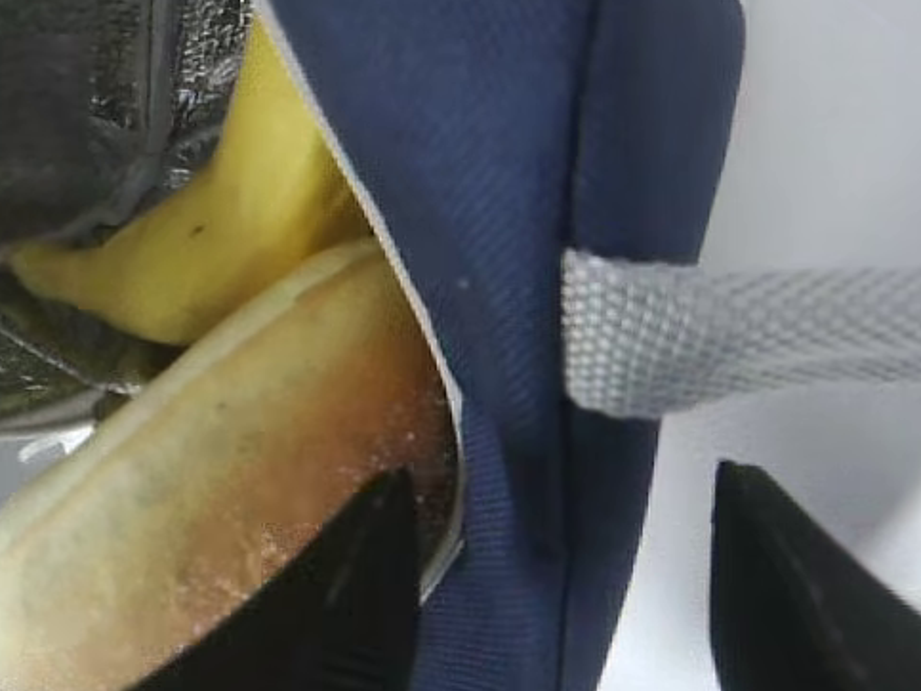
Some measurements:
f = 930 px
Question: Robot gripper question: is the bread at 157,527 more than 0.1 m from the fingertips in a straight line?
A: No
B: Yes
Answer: A

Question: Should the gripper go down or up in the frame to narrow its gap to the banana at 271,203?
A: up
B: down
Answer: A

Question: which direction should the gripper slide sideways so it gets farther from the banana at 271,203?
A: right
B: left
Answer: A

